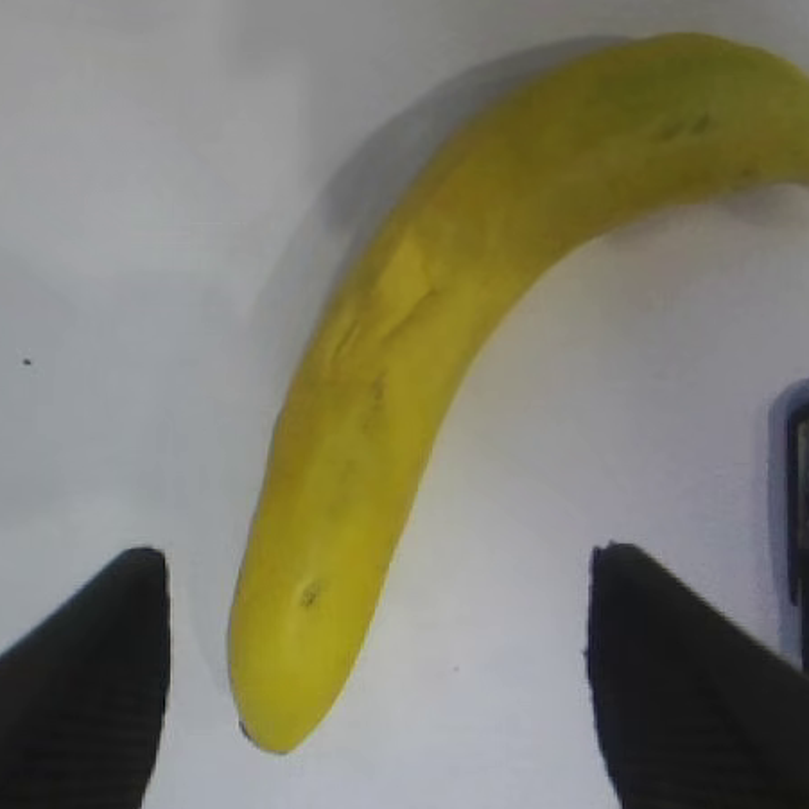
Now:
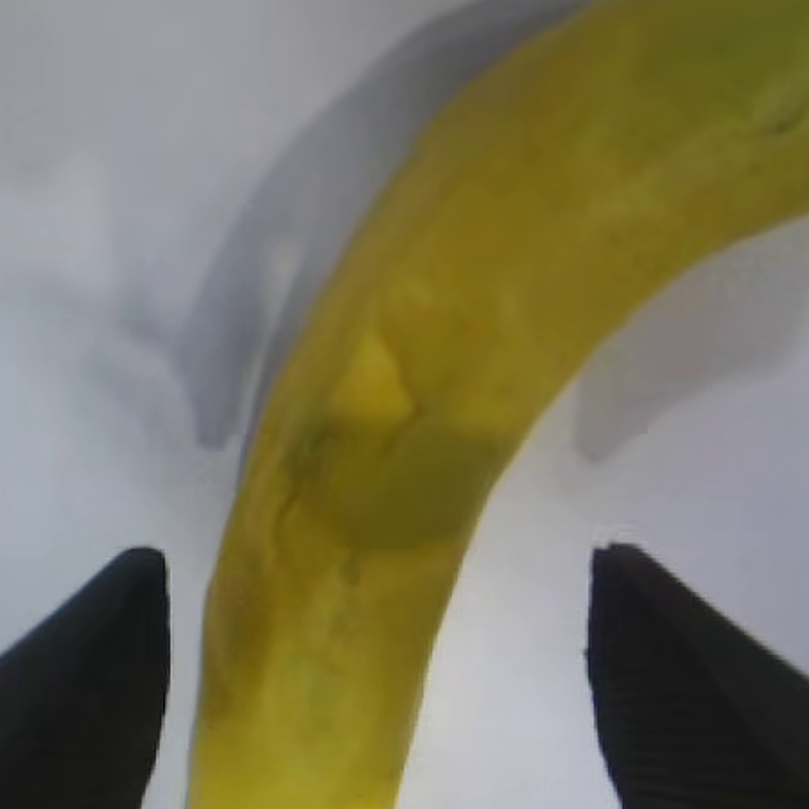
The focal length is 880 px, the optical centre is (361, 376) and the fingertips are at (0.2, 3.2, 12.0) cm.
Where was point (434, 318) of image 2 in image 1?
[448, 234]
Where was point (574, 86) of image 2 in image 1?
[548, 104]
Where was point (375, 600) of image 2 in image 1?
[390, 409]
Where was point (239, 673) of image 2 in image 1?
[298, 457]
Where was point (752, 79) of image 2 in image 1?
[651, 107]
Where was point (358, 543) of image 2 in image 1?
[384, 370]
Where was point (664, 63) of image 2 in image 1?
[601, 94]
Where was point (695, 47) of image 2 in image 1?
[619, 86]
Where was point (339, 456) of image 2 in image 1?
[380, 314]
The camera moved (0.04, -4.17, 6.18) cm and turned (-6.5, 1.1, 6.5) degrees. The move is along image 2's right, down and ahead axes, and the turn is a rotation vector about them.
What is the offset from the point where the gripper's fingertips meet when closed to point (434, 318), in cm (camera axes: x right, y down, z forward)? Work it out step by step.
Same point in image 1: (448, 234)
Lens distortion: small
Without the rotation = (448, 234) rotated by (6.5, -1.1, -6.5) degrees = (410, 121)
Parallax in y = 121 - 318 = -197 px
Pixels from centre = 121 - 376 = -255 px
Depth = (focal length * move down - pixels from centre * move ahead) / parallax = (880 * (-4.17) - (-255) * 6.18) / (-197) = (-3669.6 - (-1575.9)) / (-197) = -2093.7 / (-197) = 10.6 cm
Right of the camera = (x - centre x) * depth / focal length = (434 - 361) * 10.6 / 880 = 0.9 cm
Down from the camera = (y - centre y) * depth / focal length = (318 - 376) * 10.6 / 880 = -0.7 cm
Offset = (right, down, depth) - fingertips = (0.9, -0.7, 10.6) - (0.2, 3.2, 12.0) = (0.7, -3.9, -1.4) cm
If I closed now, would that point be between the fingertips? no
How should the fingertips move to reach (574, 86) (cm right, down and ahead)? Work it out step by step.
Same point in image 1: (548, 104)
Lens distortion: small
Without the rotation = (548, 104) rotated by (6.5, -1.1, -6.5) degrees = (499, -28)
Parallax in y = -28 - 86 = -114 px
Pixels from centre = -28 - 376 = -404 px
Depth = (focal length * move down - pixels from centre * move ahead) / parallax = (880 * (-4.17) - (-404) * 6.18) / (-114) = (-3669.6 - (-2496.72)) / (-114) = -1172.88 / (-114) = 10.3 cm
Right of the camera = (x - centre x) * depth / focal length = (574 - 361) * 10.3 / 880 = 2.5 cm
Down from the camera = (y - centre y) * depth / focal length = (86 - 376) * 10.3 / 880 = -3.4 cm
Offset = (right, down, depth) - fingertips = (2.5, -3.4, 10.3) - (0.2, 3.2, 12.0) = (2.3, -6.6, -1.7) cm
If I closed now, would that point be between the fingertips? no
